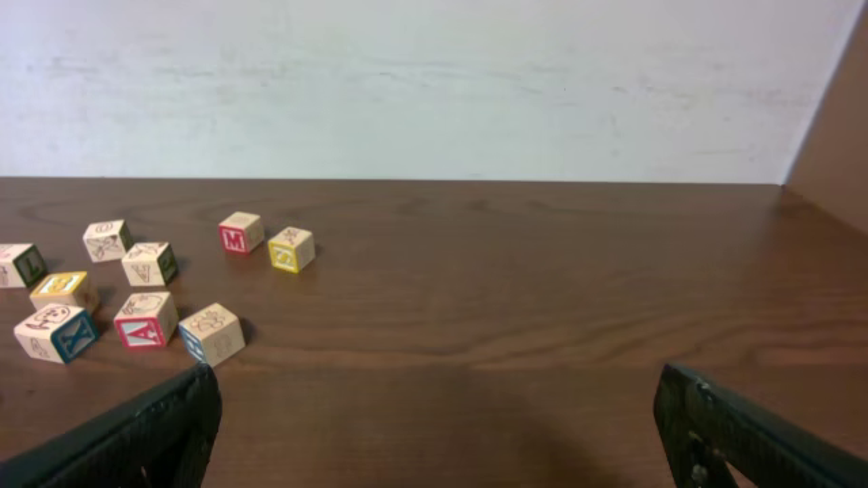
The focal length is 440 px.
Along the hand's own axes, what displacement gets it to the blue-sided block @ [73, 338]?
The gripper should go 25.7 centimetres left, 12.2 centimetres down and 18.2 centimetres forward.
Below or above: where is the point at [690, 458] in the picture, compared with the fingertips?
In the picture, the point at [690, 458] is below the fingertips.
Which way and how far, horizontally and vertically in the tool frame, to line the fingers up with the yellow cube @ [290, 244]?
The sideways and vertical offset from the gripper's axis to the yellow cube @ [290, 244] is 13.1 centimetres left and 10.0 centimetres down.
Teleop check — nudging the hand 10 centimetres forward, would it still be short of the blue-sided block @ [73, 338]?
yep
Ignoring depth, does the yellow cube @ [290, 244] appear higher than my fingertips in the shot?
Yep.
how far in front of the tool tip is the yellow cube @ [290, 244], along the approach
29.6 centimetres forward.
